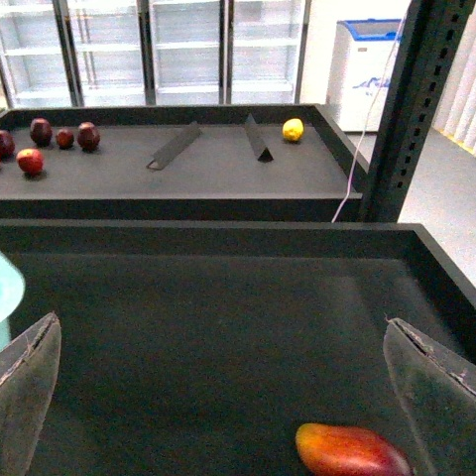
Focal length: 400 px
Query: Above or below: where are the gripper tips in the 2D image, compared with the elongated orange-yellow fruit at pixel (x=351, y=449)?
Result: above
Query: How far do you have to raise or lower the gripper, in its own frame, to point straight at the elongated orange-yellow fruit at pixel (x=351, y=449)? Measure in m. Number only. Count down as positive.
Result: 0.34
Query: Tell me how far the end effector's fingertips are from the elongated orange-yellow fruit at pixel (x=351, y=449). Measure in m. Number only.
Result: 0.42
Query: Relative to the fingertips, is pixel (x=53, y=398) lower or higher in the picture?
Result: lower
